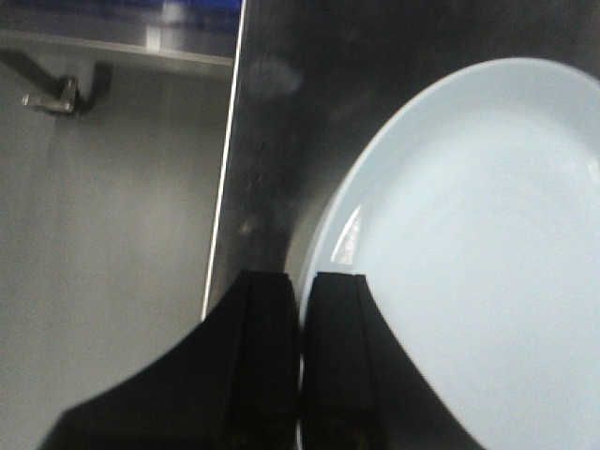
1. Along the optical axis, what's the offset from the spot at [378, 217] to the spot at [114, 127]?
roughly 35.4 in
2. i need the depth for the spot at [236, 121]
roughly 8.3 in
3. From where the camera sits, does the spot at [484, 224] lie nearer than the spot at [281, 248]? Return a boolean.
true
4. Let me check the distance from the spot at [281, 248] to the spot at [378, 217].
roughly 2.4 in
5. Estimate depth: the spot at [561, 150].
roughly 7.0 in
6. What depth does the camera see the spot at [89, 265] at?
roughly 39.7 in
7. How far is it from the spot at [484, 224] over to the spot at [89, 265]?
roughly 38.8 in
